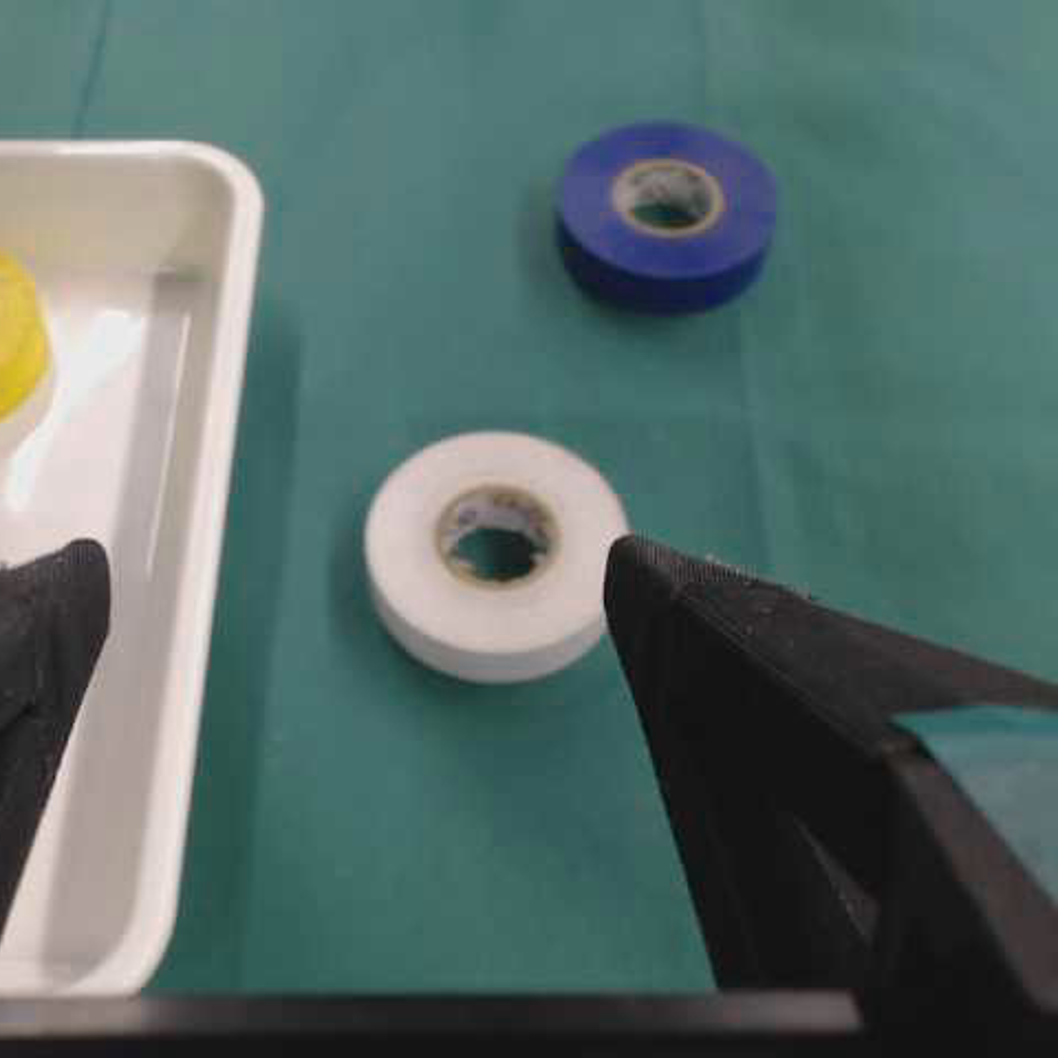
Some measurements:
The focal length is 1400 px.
[INFO] grip width for the blue roll at (664,199) (m): 0.072
[INFO] the white roll at (472,627) depth (from camera) (m): 0.391
[INFO] depth reading for the blue roll at (664,199) (m): 0.497
